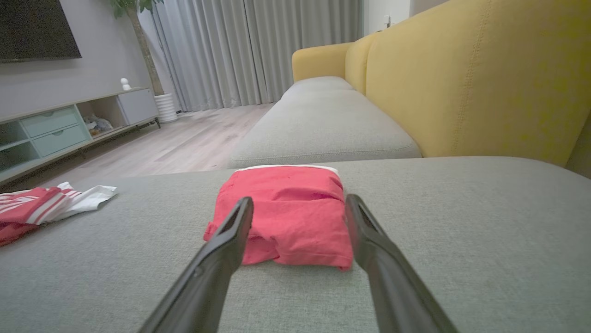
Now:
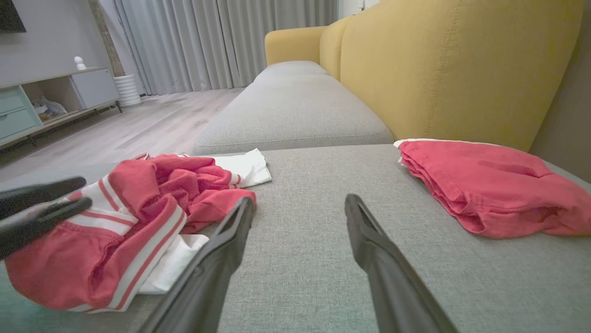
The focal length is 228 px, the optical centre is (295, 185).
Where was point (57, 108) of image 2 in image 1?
[105, 124]
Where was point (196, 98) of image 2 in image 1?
[227, 114]
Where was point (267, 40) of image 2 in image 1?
[294, 57]
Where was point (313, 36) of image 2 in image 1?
[339, 52]
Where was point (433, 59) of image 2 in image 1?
[459, 75]
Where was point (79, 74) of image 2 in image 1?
[124, 94]
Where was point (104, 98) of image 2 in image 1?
[145, 115]
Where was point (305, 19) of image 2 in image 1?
[331, 37]
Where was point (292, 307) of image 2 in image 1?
[323, 305]
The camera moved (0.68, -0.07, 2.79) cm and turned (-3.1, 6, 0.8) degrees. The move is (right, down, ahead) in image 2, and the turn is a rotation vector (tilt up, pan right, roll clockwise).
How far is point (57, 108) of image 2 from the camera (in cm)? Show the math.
Same point in image 1: (105, 124)
Lens distortion: too large to triangulate
Estimated depth ≈ 199.6 cm
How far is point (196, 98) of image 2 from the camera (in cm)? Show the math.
Same point in image 1: (227, 114)
Lens distortion: small
With the camera's turn undone = (227, 114) rotated by (3.1, -6, -0.8) degrees = (197, 98)
Shift in x = 197 - 196 = 1 px, too small to triangulate
Estimated depth ≈ 292.9 cm
